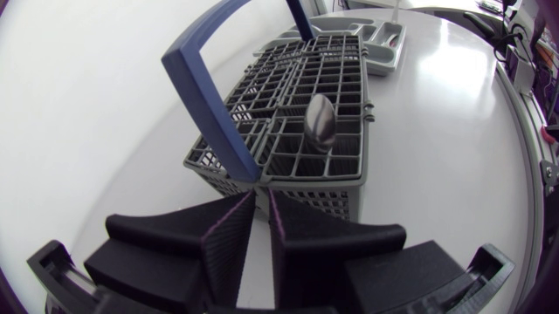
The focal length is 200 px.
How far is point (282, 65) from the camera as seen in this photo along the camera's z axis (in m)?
0.23

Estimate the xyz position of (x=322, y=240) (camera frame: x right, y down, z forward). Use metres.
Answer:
(0.011, 0.021, 0.038)

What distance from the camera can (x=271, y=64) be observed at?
249mm

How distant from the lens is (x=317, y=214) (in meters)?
0.06

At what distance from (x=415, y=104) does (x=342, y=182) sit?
0.26 m

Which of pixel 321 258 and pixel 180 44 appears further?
pixel 180 44

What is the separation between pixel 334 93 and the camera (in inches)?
6.18

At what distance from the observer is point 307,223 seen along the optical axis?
0.05 metres

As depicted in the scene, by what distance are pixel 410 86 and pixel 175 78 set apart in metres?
0.36

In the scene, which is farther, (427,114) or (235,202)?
(427,114)

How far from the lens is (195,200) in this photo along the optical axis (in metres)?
0.29

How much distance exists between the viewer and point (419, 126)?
227mm

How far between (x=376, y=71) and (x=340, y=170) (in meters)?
0.31

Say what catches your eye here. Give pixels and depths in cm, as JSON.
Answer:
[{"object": "metal spoon", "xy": [320, 123], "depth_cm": 11.9}, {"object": "basket", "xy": [297, 105], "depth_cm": 17.8}]

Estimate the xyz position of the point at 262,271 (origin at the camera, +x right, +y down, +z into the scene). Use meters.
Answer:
(-0.010, 0.143, 0.185)

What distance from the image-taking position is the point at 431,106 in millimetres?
239

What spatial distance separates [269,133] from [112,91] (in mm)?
571

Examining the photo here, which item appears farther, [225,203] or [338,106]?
[338,106]
